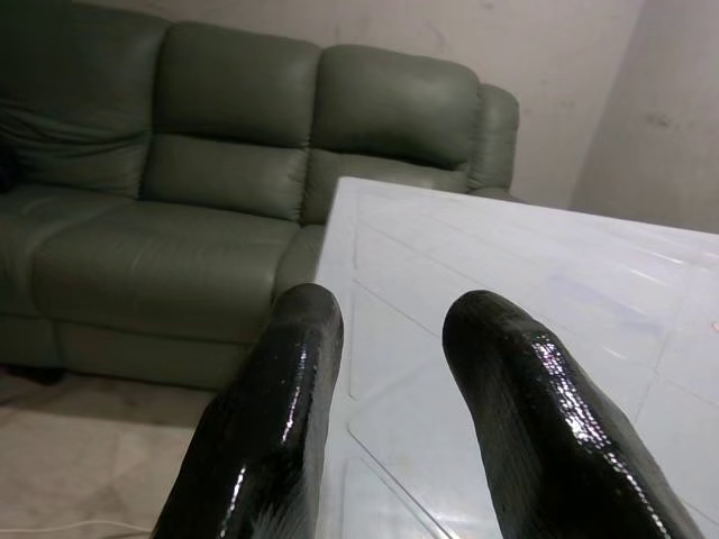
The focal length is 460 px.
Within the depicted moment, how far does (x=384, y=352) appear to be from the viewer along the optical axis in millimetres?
298

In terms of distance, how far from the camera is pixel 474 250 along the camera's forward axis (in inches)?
20.43

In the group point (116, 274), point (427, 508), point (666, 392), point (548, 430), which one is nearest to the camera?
point (548, 430)

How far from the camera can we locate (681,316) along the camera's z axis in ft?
1.448

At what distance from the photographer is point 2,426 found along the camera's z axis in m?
1.016

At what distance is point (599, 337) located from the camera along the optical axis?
1.212 ft

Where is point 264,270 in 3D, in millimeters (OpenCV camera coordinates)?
(-218, 3, 999)

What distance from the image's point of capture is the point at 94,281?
94.2 centimetres

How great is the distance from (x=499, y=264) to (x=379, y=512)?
351 millimetres

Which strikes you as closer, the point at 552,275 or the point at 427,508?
the point at 427,508

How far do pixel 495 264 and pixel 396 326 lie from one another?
0.203 metres

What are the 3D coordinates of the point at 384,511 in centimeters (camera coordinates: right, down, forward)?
(0.8, 9.9, 18.7)

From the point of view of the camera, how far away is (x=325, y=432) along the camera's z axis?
7.6 centimetres

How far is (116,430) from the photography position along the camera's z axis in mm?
1050

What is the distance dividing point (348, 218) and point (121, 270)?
0.628 meters

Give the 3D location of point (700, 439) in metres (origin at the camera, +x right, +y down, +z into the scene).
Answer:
(0.196, 0.100, 0.267)

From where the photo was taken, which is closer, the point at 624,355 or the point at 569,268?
the point at 624,355

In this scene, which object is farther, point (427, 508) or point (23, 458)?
point (23, 458)

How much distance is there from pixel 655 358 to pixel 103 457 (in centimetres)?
106.6

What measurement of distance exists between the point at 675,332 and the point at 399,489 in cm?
33.1

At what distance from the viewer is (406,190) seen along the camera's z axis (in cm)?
73.6

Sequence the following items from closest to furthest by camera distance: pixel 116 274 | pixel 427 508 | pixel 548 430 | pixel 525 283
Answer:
pixel 548 430, pixel 427 508, pixel 525 283, pixel 116 274

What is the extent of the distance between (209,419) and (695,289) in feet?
2.023
